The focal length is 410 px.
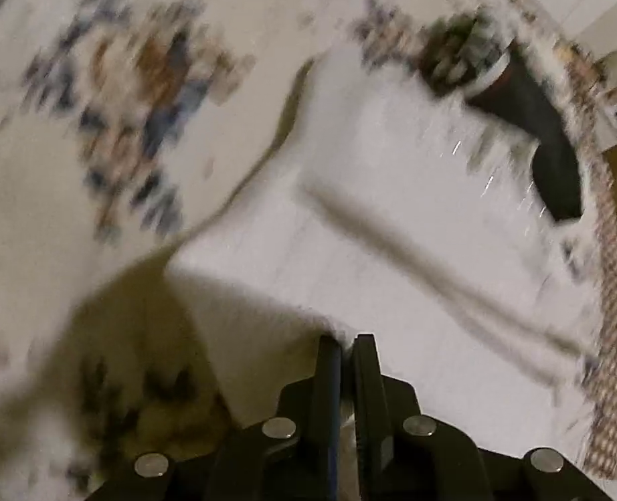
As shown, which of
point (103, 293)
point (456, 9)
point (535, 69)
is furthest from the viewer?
point (535, 69)

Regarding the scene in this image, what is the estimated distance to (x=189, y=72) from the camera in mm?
325

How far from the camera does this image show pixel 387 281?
352 millimetres

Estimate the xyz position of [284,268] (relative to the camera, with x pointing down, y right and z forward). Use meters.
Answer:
(0.014, -0.018, 0.308)

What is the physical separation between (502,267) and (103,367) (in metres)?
0.409

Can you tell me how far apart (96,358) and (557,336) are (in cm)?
49.4

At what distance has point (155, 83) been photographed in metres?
0.305

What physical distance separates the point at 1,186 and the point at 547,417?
1.903ft

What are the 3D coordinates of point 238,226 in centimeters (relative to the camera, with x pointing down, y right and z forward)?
(-1.7, -5.1, 29.6)

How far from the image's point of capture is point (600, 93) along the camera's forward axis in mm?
1338

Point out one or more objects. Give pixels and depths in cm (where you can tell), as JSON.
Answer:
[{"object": "floral bedspread", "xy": [5, 65]}, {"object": "white garment", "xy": [406, 213], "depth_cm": 38.3}]

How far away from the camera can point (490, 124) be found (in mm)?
478

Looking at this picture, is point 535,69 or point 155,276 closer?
point 155,276

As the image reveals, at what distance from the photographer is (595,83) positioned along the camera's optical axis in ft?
4.437

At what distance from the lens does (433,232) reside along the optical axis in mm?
395

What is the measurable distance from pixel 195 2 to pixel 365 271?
318mm

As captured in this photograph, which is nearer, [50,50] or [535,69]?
[50,50]

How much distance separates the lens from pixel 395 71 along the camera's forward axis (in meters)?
0.479
